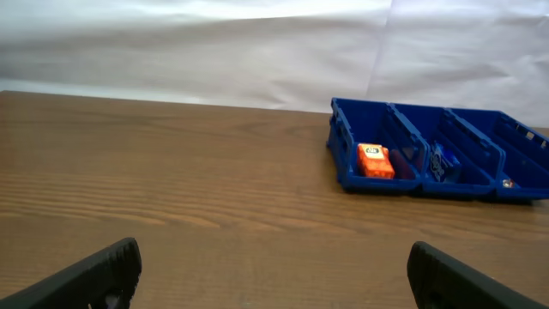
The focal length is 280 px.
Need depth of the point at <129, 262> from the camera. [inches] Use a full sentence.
The point at <129, 262> appears at a camera distance of 4 in.
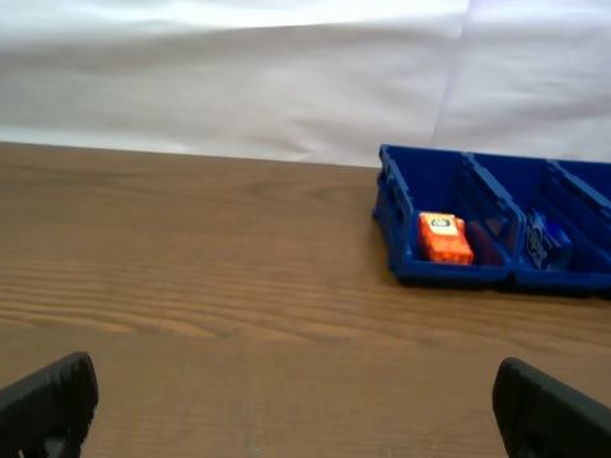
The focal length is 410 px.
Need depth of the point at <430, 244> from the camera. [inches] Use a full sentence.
The point at <430, 244> appears at a camera distance of 15 in.
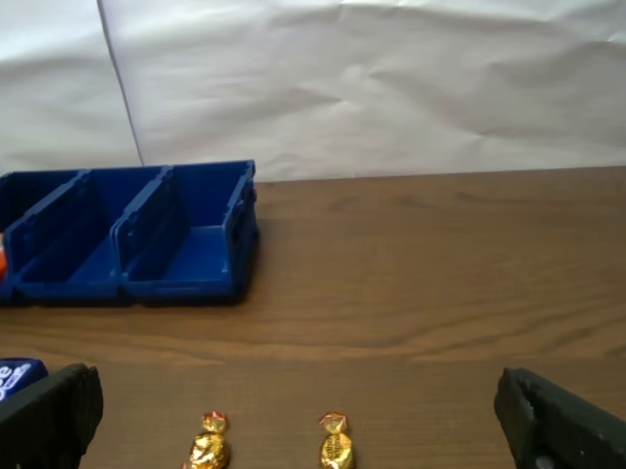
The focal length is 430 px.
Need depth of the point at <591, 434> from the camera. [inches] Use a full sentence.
The point at <591, 434> appears at a camera distance of 3 in.
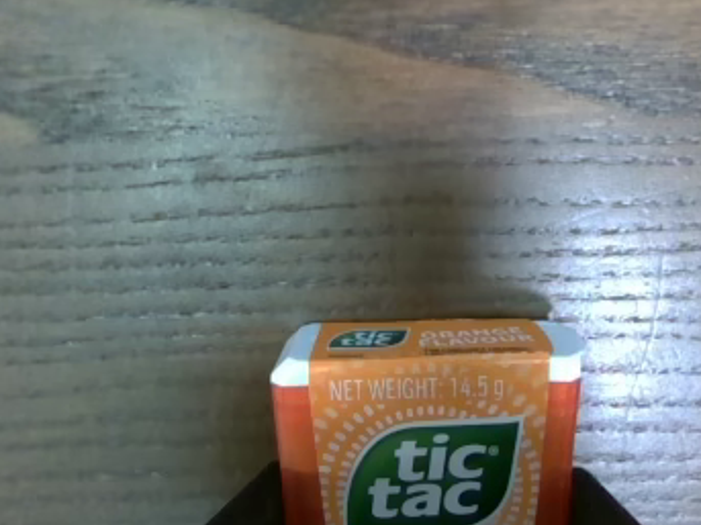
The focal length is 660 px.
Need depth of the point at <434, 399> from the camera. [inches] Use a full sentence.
The point at <434, 399> appears at a camera distance of 3 in.
